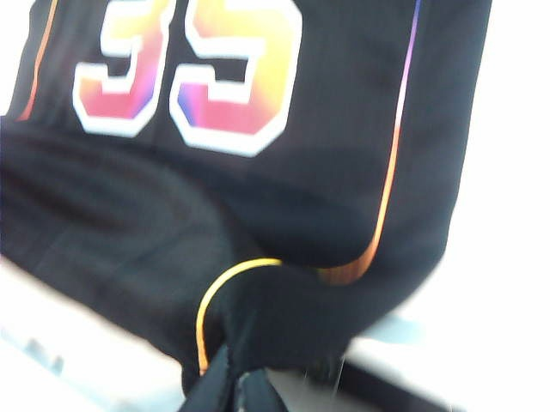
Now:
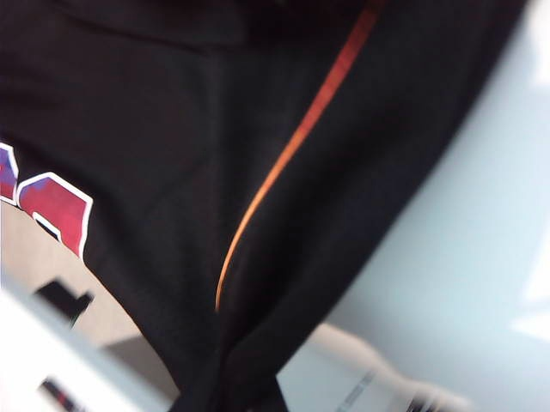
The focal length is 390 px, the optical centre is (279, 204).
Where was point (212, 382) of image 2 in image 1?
on the gripper
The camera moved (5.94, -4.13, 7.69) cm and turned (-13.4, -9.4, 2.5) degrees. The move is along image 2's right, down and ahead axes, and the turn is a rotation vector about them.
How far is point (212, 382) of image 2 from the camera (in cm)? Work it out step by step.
Match in image 1: it moves with the camera, so can't triangulate
Depth ≈ 8.2 cm
